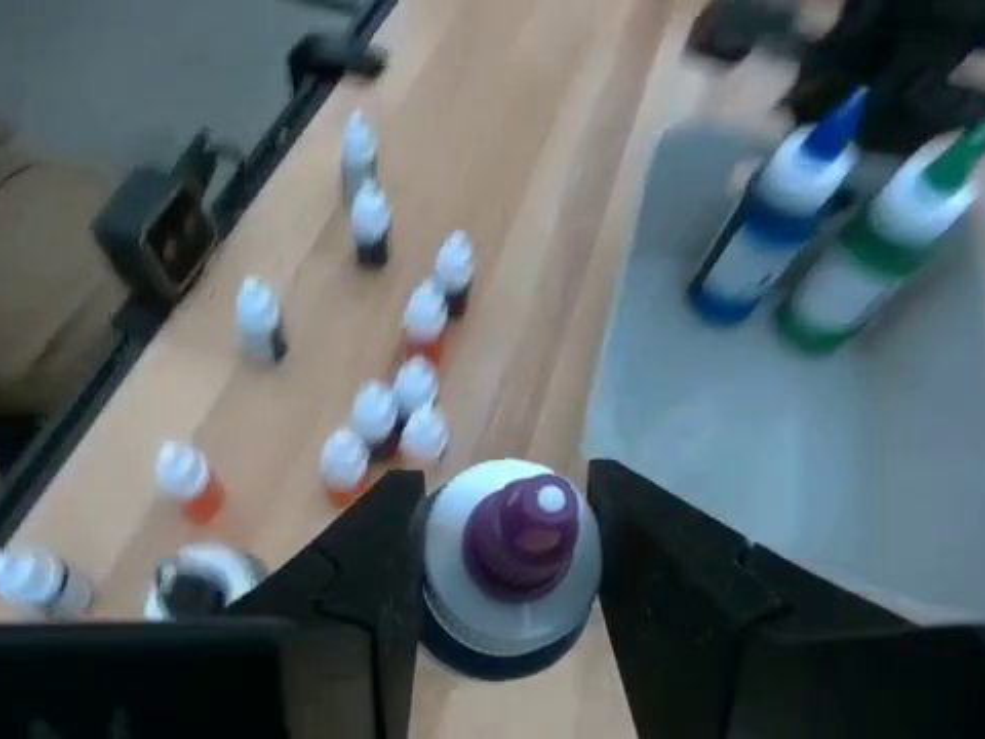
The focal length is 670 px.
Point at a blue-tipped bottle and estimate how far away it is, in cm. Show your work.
Position in the image: (801, 175)
Endpoints: (749, 183), (818, 224)
Size in pixels = √((818 - 749)² + (224 - 183)²) = 80 px
Physical size ≈ 3.1 cm
Distance from the camera = focal length · physical size / size in pixels = 670 · 3.1 / 80 = 26.0 cm
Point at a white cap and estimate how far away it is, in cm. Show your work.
Position in the image: (372, 403)
Endpoints: (358, 396), (392, 430)
Size in pixels = √((392 - 358)² + (430 - 396)²) = 48 px
Physical size ≈ 2.0 cm
Distance from the camera = focal length · physical size / size in pixels = 670 · 2.0 / 48 = 27.9 cm
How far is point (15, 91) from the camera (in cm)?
162.1
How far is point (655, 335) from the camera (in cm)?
32.8
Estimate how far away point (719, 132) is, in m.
0.288
